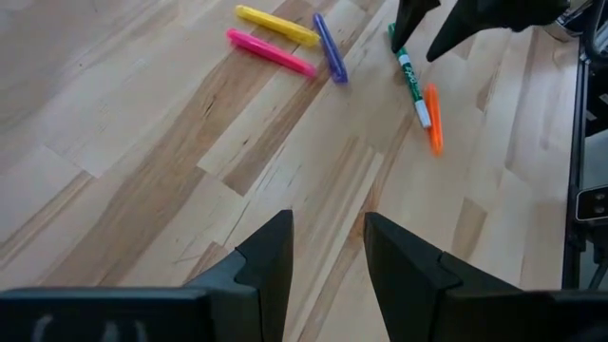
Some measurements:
<question>Given the wrist camera frame, should the end effector be moved up or down to point directly at the orange marker at pixel (431,96)?</question>
<answer>Up.</answer>
<question>Along the gripper's pointing direction, how far is the fingertip plane from the yellow marker at pixel (298,33)?</question>
<answer>24.2cm.</answer>
<question>What's the left-right and up-down distance between where the gripper is pointing and the purple marker at pixel (334,58)?</question>
<answer>1.8cm right, then 5.9cm up.</answer>
<question>Along the gripper frame's vertical axis, how far is the pink marker at pixel (245,41) from where the gripper points?</question>
<answer>7.4cm up.</answer>
<question>Say whether the arm needs to shift left or right to align with the orange marker at pixel (431,96).</question>
<answer>Right.</answer>
<question>Q: in the tool frame, how should the end effector translate to align with the yellow marker at pixel (298,33)?</question>
<answer>1.9cm left, then 8.3cm up.</answer>
<question>Give the along-axis distance from the fingertip plane to the purple marker at pixel (334,58).</question>
<answer>23.9cm.</answer>
